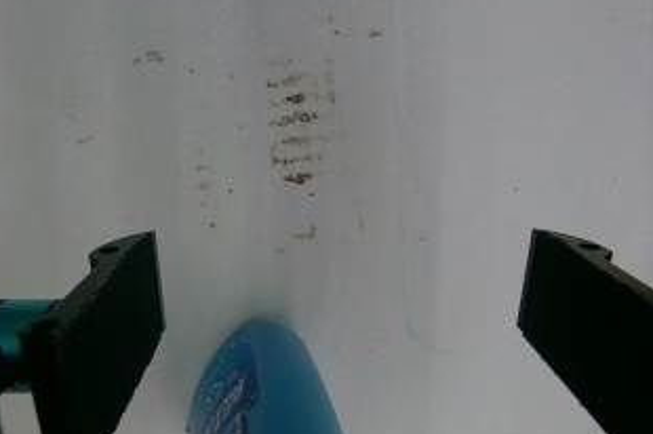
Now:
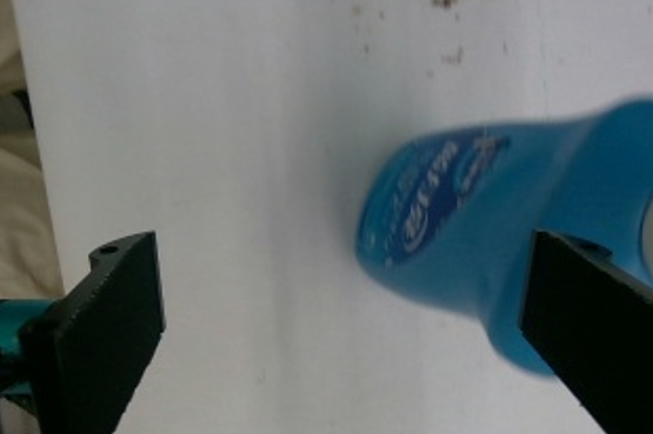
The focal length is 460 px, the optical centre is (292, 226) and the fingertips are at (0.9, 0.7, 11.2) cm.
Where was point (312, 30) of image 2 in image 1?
[155, 205]
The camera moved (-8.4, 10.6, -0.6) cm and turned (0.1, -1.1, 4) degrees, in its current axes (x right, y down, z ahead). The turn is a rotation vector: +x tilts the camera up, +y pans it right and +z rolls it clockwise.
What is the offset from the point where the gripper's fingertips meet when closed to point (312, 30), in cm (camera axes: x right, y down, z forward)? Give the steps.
In image 1: (155, 205)
Lens distortion: small
Corrected for the turn = (155, 205) rotated by (-0.1, 1.1, -4) degrees = (163, 215)
Shift in y = 215 − 30 = 185 px
Pixels from centre = 215 − 226 = -11 px
Depth = (focal length × move down − pixels from centre × move ahead) / shift = (460 × 10.6 − (-11) × (-0.6)) / 185 = (4876 − 6.6) / 185 = 4869.4 / 185 = 26.3 cm
Right of the camera = (x − centre x) × depth / focal length = (312 − 292) × 26.3 / 460 = 1.1 cm
Down from the camera = (y − centre y) × depth / focal length = (30 − 226) × 26.3 / 460 = -11.2 cm
Offset = (right, down, depth) − fingertips = (1.1, -11.2, 26.3) − (0.9, 0.7, 11.2) = (0.2, -11.9, 15.1) cm
Between the fingers? no
